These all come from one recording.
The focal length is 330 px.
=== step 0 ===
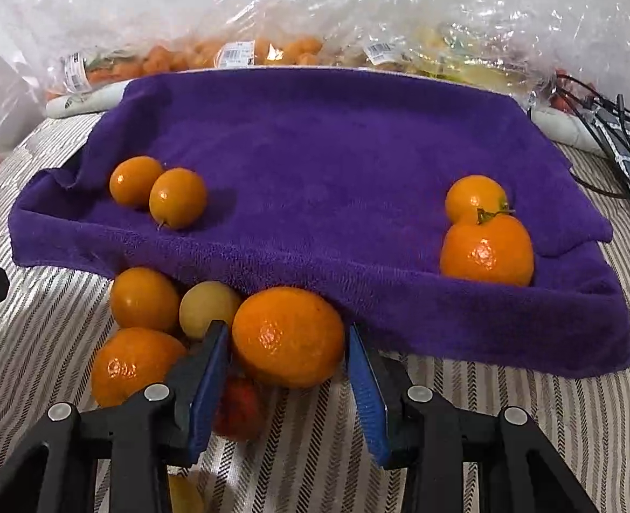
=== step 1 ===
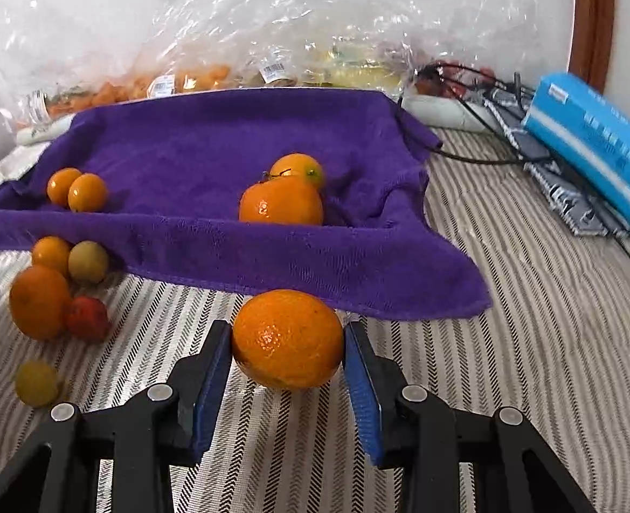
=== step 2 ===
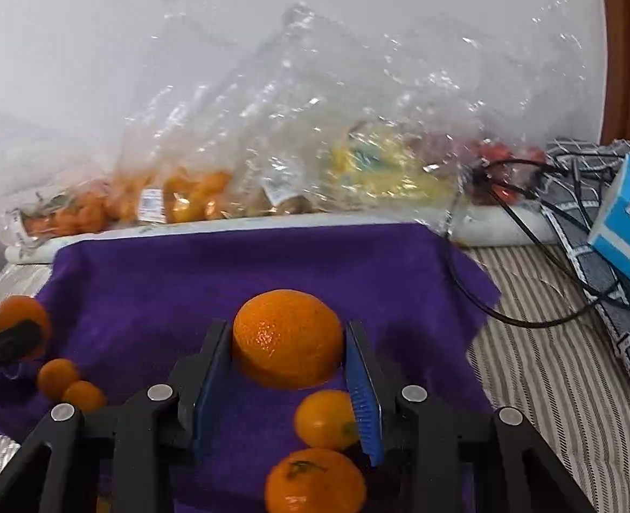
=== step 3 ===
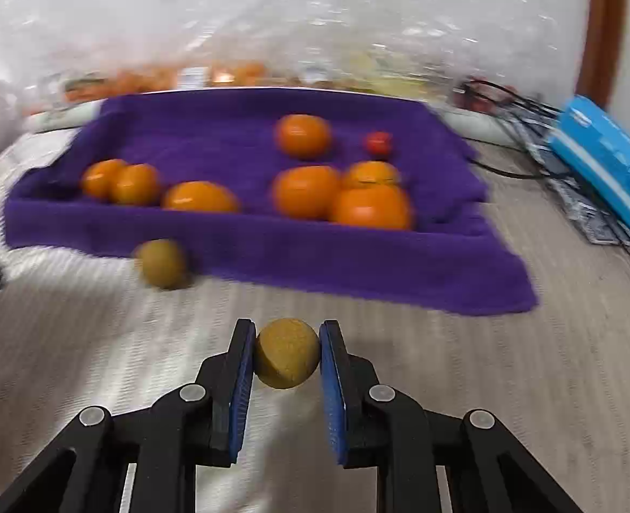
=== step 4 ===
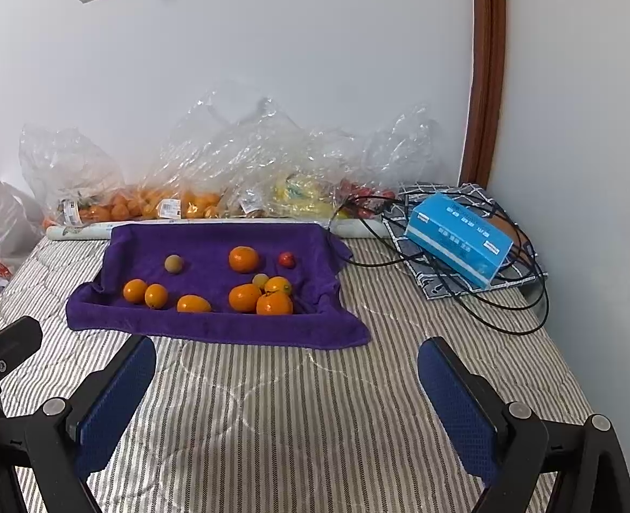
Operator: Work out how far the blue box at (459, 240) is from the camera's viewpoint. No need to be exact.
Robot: 18 in.
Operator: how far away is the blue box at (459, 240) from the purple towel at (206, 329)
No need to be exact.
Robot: 14 in.
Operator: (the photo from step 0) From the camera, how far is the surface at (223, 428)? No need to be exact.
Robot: 4 in.
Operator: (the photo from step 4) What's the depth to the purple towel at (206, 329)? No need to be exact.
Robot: 15 in.
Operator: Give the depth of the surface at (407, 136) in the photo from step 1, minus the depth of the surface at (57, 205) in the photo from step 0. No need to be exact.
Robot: 4 in.
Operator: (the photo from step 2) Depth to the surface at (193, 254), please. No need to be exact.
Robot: 11 in.
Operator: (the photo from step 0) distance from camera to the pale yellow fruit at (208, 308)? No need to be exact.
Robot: 5 in.
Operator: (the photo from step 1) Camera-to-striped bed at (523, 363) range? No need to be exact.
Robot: 5 in.
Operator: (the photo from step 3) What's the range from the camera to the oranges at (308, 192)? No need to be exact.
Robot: 7 in.
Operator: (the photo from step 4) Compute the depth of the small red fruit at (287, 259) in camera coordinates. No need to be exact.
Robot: 19 in.
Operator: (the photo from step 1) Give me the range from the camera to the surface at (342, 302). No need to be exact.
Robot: 6 in.
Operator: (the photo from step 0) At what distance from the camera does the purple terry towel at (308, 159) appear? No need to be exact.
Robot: 9 in.
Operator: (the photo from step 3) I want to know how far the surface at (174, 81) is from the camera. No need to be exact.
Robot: 15 in.
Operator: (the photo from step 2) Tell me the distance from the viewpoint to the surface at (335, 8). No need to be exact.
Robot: 11 in.
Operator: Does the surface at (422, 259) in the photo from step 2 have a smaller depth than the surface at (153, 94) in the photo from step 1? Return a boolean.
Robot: True
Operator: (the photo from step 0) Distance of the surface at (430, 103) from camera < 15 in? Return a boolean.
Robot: True
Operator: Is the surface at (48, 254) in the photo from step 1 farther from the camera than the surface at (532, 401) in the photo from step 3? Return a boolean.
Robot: True
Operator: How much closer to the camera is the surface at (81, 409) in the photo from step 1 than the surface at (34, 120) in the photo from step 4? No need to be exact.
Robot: 15 in.
